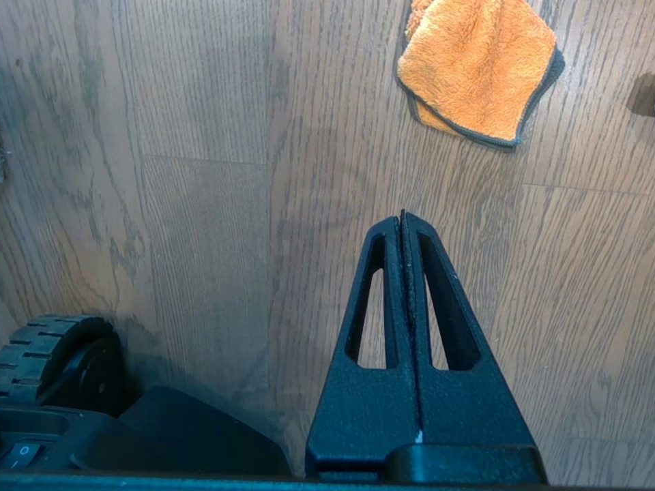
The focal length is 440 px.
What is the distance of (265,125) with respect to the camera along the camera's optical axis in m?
0.43

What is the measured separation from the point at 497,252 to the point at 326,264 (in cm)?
18.2

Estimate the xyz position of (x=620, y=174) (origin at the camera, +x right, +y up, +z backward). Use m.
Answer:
(0.284, 0.070, -0.403)

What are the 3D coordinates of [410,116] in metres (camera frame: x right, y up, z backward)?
(0.078, 0.122, -0.409)

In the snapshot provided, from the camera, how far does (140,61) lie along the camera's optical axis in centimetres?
42.7

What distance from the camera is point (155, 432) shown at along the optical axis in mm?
428

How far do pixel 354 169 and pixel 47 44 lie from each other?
31.1 cm

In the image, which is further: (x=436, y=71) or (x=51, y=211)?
(x=51, y=211)

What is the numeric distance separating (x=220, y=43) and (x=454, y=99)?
220 millimetres

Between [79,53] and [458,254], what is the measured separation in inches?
16.42

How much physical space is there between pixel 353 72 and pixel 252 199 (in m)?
0.16

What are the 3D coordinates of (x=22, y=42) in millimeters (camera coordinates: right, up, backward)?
(-287, 191, -436)

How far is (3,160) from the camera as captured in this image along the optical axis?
0.48 meters

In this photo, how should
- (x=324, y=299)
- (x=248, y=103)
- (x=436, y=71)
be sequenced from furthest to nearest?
1. (x=324, y=299)
2. (x=248, y=103)
3. (x=436, y=71)

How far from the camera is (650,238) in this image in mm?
424

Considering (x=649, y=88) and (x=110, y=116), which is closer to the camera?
(x=649, y=88)

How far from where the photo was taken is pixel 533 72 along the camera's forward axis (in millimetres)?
361

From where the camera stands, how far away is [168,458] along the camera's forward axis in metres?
0.38

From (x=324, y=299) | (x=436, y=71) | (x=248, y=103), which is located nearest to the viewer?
(x=436, y=71)

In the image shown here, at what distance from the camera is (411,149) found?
1.378 ft

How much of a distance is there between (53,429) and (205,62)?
0.34m

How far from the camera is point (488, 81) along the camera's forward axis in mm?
362
